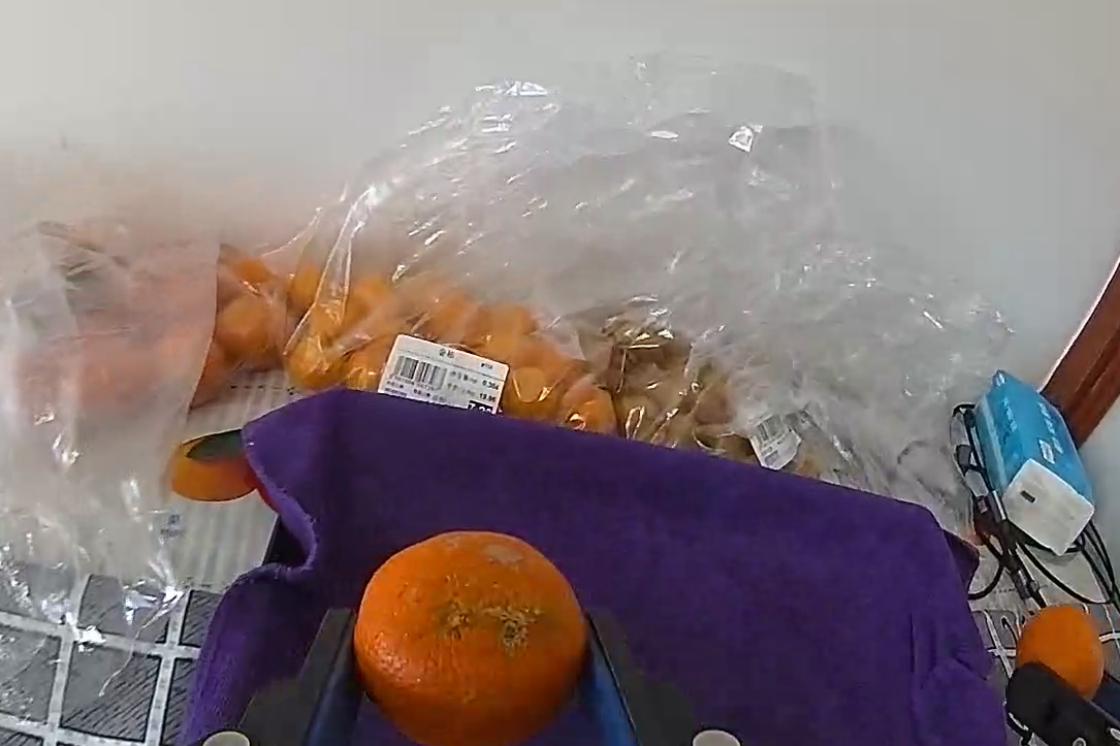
the orange mandarin at pixel (470, 614) width across:
3.9 centimeters
nearest pick (the purple towel at pixel (738, 574), the orange mandarin at pixel (470, 614)):
the orange mandarin
